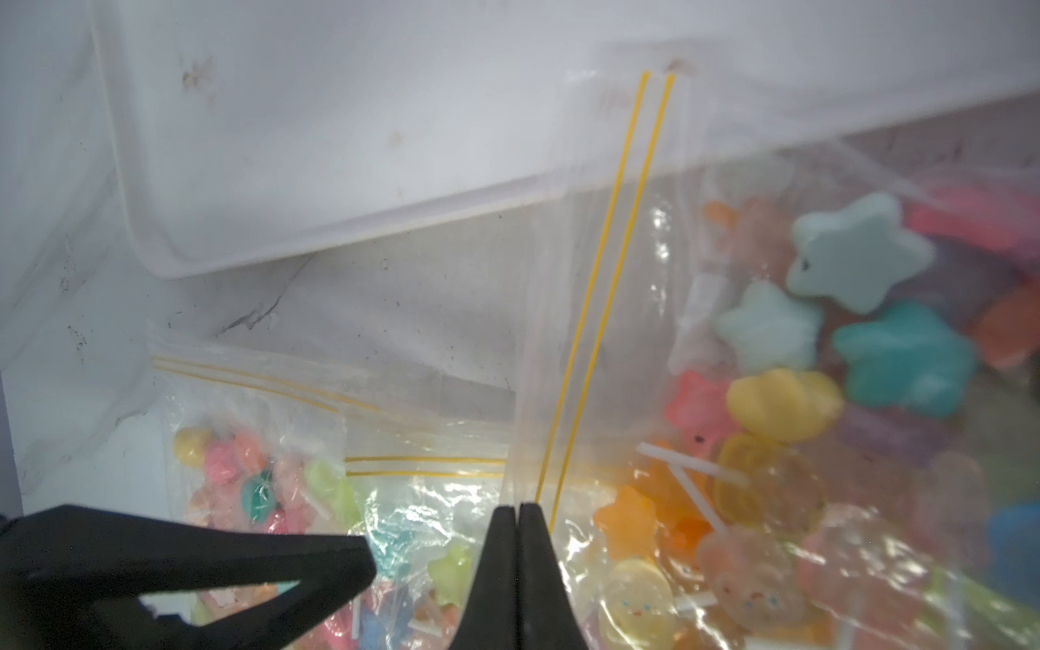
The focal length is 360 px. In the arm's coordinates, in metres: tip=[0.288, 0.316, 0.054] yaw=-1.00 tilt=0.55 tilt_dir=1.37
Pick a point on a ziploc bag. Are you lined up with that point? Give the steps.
Ziploc bag: pixel (774, 454)
Going straight down, the gripper lands at: (552, 473)
Gap right in the picture ≈ 0.060 m
Gap up in the picture ≈ 0.021 m
Picture right, in the arm's axes = (cos(yaw), sin(yaw)) = (cos(-1.00), sin(-1.00)) = (0.540, -0.841)
Picture up, in the arm's axes = (-sin(yaw), cos(yaw)) = (0.841, 0.540)
Move = gap right * picture right + gap up * picture up = 0.060 * (0.540, -0.841) + 0.021 * (0.841, 0.540) = (0.050, -0.039) m
New position = tip + move = (0.288, 0.316) + (0.050, -0.039) = (0.338, 0.277) m
Distance to move = sqrt(0.050^2 + (-0.039)^2) = 0.063 m
Lined up (within 0.02 m)? 0.063 >= 0.02, so no
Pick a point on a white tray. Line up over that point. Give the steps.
White tray: pixel (312, 125)
Going straight down, the gripper lands at: (552, 473)
Gap right in the picture ≈ -0.105 m
Gap up in the picture ≈ 0.121 m
Picture right, in the arm's axes = (cos(yaw), sin(yaw)) = (cos(-1.00), sin(-1.00)) = (0.540, -0.841)
Picture up, in the arm's axes = (-sin(yaw), cos(yaw)) = (0.841, 0.540)
Move = gap right * picture right + gap up * picture up = -0.105 * (0.540, -0.841) + 0.121 * (0.841, 0.540) = (0.045, 0.154) m
New position = tip + move = (0.288, 0.316) + (0.045, 0.154) = (0.333, 0.470) m
Distance to move = sqrt(0.045^2 + 0.154^2) = 0.160 m
Already lined up (within 0.02 m)? 0.160 >= 0.02, so no
